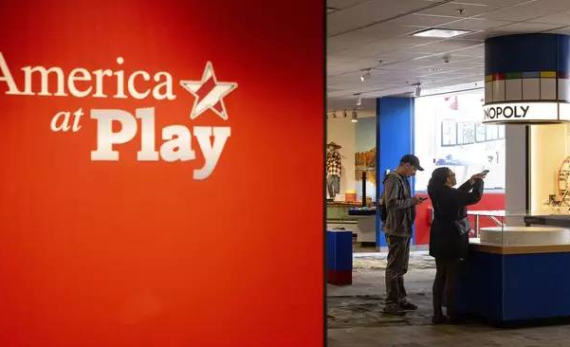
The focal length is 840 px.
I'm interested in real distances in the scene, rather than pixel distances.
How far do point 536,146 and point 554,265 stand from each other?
572cm

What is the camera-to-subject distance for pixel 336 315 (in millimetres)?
8775

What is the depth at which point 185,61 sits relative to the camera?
470 cm

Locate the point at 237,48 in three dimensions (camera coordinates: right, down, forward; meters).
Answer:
(-0.27, -0.71, 4.80)

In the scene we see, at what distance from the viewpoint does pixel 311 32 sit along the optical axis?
4956 millimetres

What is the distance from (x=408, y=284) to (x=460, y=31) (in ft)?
11.5

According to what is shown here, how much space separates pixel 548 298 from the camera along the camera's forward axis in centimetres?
809

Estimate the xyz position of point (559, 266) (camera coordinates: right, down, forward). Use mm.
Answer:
(2626, 895, 8119)

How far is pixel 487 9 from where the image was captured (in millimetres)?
8230

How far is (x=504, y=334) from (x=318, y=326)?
326 cm

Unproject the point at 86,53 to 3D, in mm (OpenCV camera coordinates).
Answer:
(-1062, -643, 4516)

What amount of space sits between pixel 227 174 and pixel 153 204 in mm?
455

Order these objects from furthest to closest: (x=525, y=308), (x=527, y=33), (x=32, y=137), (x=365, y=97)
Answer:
(x=365, y=97) → (x=527, y=33) → (x=525, y=308) → (x=32, y=137)

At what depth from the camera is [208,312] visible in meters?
4.83

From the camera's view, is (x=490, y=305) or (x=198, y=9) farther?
(x=490, y=305)

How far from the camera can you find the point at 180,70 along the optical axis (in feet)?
15.4

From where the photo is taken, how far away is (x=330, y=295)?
10143 millimetres

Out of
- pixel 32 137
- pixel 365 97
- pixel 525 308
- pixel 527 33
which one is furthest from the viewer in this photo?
pixel 365 97

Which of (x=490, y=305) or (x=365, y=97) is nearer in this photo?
(x=490, y=305)

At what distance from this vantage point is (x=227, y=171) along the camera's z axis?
15.8ft

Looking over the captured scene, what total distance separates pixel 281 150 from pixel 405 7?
12.3 feet

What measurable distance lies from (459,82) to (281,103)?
9.79 meters
